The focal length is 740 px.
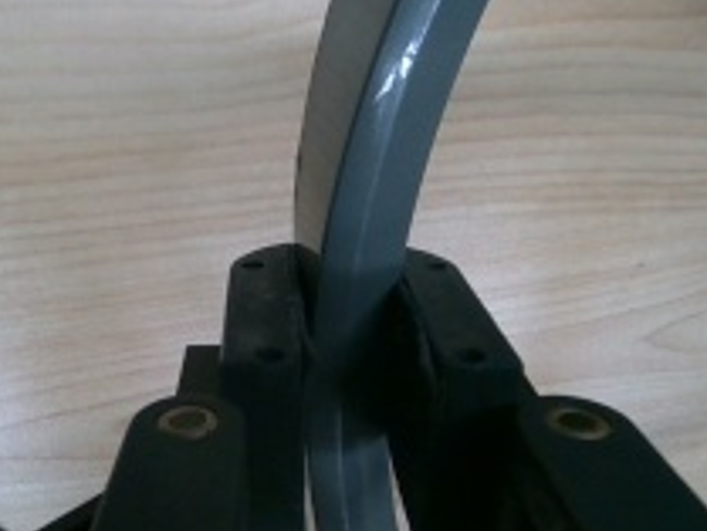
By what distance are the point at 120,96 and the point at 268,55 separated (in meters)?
0.045

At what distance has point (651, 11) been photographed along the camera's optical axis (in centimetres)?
25.9

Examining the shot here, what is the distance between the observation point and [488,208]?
246mm

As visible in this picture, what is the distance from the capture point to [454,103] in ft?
0.777

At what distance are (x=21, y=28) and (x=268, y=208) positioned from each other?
8.4 centimetres

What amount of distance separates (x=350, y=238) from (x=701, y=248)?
0.762ft

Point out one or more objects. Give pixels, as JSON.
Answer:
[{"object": "ring", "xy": [377, 180]}]

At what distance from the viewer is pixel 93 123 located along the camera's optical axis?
0.197 metres

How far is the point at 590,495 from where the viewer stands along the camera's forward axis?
0.213 feet

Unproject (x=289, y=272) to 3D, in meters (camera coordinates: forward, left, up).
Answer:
(0.098, 0.009, -0.001)

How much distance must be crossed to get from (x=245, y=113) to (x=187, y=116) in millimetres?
17

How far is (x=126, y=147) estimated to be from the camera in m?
0.201

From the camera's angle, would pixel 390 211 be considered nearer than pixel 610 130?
Yes

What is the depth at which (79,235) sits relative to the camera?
0.199m

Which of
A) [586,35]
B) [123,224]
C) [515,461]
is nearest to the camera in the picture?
[515,461]

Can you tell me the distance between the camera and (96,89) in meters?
0.196

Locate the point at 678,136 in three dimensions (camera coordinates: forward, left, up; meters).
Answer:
(0.271, -0.112, 0.045)

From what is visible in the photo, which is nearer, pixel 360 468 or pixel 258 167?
pixel 360 468
